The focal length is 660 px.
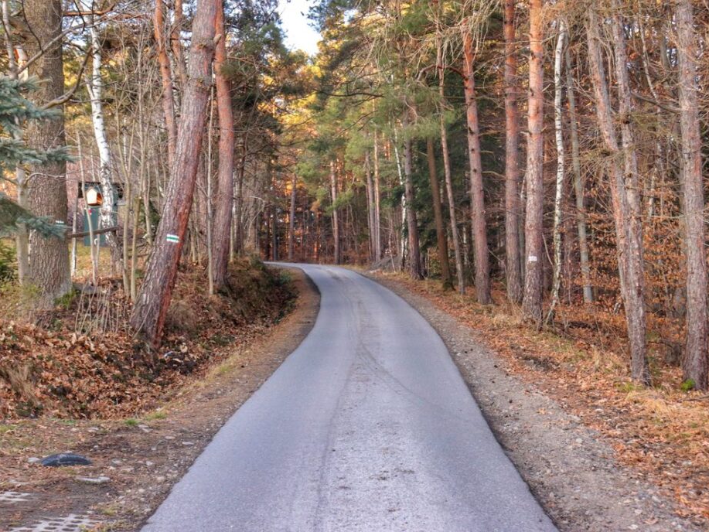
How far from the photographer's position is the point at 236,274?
78.0 feet

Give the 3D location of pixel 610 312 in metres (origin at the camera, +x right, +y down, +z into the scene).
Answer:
(8.17, 1.49, 21.00)

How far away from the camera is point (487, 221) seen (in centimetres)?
3272

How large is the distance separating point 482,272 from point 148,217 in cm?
1150

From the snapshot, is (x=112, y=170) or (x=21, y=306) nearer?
(x=21, y=306)

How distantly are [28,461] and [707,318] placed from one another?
33.7 feet

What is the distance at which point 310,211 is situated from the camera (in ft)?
233

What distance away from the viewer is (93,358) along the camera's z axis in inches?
438

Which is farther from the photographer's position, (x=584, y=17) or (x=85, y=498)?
(x=584, y=17)

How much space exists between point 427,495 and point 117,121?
36.2 ft

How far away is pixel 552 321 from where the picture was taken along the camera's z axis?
18.4 m

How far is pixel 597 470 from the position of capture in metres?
6.31

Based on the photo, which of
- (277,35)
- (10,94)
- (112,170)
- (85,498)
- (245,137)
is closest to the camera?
(85,498)

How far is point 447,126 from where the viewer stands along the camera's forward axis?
25.7 meters

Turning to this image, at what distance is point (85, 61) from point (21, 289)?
4.27 metres

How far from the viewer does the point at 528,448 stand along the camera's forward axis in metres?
7.14

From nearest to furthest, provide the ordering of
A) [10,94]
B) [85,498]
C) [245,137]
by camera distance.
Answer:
[85,498]
[10,94]
[245,137]

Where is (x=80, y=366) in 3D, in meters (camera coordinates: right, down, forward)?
(-4.40, 1.61, 10.62)

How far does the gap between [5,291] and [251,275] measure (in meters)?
13.6

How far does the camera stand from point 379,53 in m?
12.3

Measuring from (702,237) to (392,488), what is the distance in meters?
7.70

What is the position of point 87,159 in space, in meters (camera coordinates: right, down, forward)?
(-8.34, -3.33, 20.64)

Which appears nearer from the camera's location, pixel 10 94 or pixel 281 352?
pixel 10 94
